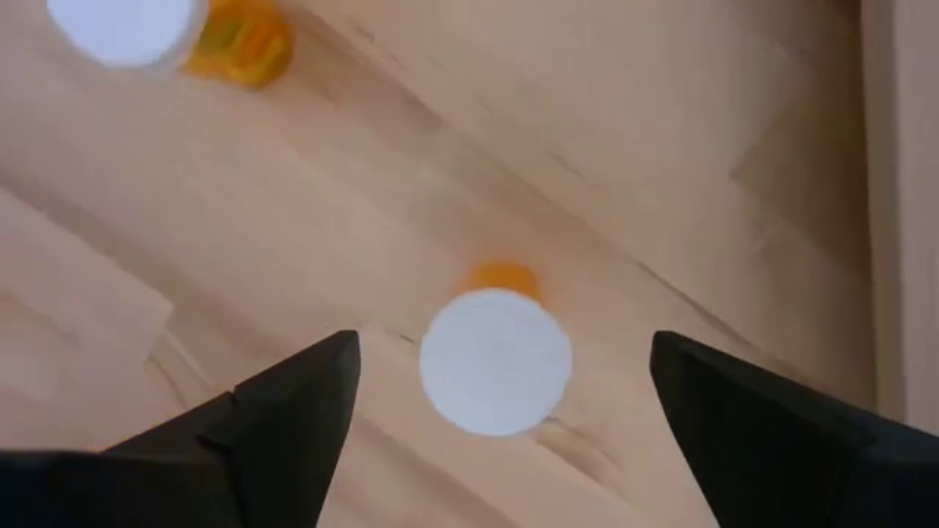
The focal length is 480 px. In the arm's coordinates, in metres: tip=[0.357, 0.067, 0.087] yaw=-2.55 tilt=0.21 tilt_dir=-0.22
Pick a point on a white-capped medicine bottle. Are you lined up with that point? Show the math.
White-capped medicine bottle: at (496, 360)
Where the gripper would land: (516, 312)
Error right in the picture ≈ -0.005 m
Error up in the picture ≈ -0.015 m
Picture right, in the arm's axes = (cos(yaw), sin(yaw)) = (cos(-2.55), sin(-2.55)) = (-0.830, -0.558)
Picture up, in the arm's axes = (-sin(yaw), cos(yaw)) = (0.558, -0.830)
Move = error right × picture right + error up × picture up = -0.005 × (-0.830, -0.558) + (-0.015) × (0.558, -0.830) = (-0.004, 0.015) m
New position = tip + move = (0.357, 0.067) + (-0.004, 0.015) = (0.353, 0.082) m
Length of the move = √((-0.004)² + 0.015²) = 0.016 m
Lined up (within 0.02 m)? 0.016 < 0.02, so yes
